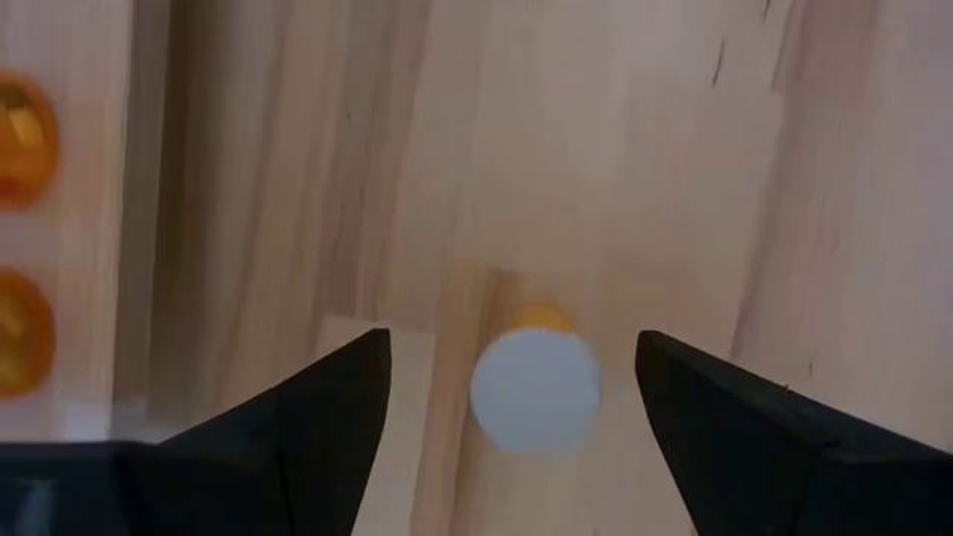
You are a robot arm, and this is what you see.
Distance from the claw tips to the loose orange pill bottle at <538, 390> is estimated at 1.0 cm.
